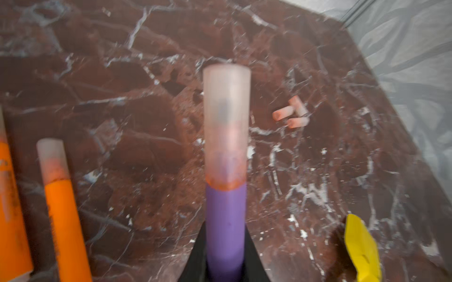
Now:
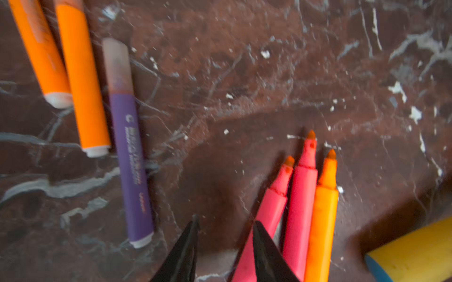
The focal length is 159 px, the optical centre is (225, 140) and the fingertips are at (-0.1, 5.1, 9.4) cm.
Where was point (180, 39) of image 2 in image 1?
[154, 196]
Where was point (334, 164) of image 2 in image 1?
out of view
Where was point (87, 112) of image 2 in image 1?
out of view
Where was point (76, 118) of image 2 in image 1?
out of view
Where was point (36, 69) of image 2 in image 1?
out of view
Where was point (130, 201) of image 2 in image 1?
out of view
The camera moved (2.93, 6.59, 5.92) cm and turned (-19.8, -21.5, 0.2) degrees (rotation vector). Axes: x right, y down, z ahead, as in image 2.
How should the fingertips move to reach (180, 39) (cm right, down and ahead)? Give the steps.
Same point in image 1: (154, 196)
Lens distortion: small, but non-square pixels can throw off triangulation
Depth ≈ 12.2 cm
Right of the camera ≈ -3.5 cm
Down from the camera ≈ -7.3 cm
Offset = (right, down, depth) − fingertips = (-3.5, -7.3, 12.2) − (-0.1, 5.1, 9.4) = (-3.4, -12.4, 2.8) cm
Would the fingertips close on that exact spot? no
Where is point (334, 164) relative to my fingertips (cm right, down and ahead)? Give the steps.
Same point in image 1: out of view, so can't triangulate
Depth ≈ 11.3 cm
Right of the camera = (x − centre x) × depth ÷ focal length = (334 − 225) × 11.3 ÷ 159 = 7.7 cm
Down from the camera = (y − centre y) × depth ÷ focal length = (164 − 140) × 11.3 ÷ 159 = 1.7 cm
Offset = (right, down, depth) − fingertips = (7.7, 1.7, 11.3) − (-0.1, 5.1, 9.4) = (7.8, -3.4, 1.9) cm
Would the fingertips close on that exact spot? no
